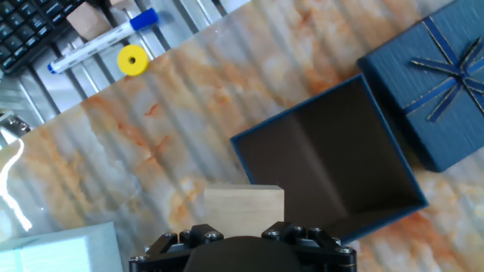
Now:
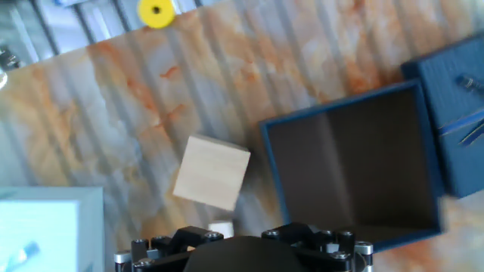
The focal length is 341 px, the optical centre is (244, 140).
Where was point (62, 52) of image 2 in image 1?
[62, 111]
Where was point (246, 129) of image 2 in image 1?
[226, 145]
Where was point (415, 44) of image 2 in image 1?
[367, 40]
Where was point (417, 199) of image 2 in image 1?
[400, 182]
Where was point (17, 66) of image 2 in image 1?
[27, 130]
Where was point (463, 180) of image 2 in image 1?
[439, 154]
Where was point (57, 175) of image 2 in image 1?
[74, 218]
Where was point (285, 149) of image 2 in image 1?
[266, 158]
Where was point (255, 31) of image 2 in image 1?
[218, 60]
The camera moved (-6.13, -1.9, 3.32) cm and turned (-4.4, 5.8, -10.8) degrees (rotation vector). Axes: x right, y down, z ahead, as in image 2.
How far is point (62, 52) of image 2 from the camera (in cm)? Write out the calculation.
Match in image 1: (62, 111)
Lens distortion: small
Corrected for the turn = (62, 111) rotated by (4.4, -5.8, 10.8) degrees = (24, 42)
Disparity in x = 24 - 62 = -38 px
Pixels from centre = 24 - 244 = -220 px
Depth = (focal length · move right - pixels from centre · move ahead) / disparity = (341 · (-6.13) - (-220) · 3.32) / (-38) = (-2090.33 - (-730.4)) / (-38) = -1359.93 / (-38) = 35.8 cm
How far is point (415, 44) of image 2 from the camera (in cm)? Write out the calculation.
Match in image 1: (367, 40)
Lens distortion: small
Corrected for the turn = (367, 40) rotated by (4.4, -5.8, 10.8) degrees = (350, 37)
Disparity in x = 350 - 415 = -65 px
Pixels from centre = 350 - 244 = 106 px
Depth = (focal length · move right - pixels from centre · move ahead) / disparity = (341 · (-6.13) - 106 · 3.32) / (-65) = (-2090.33 - 351.92) / (-65) = -2442.25 / (-65) = 37.6 cm
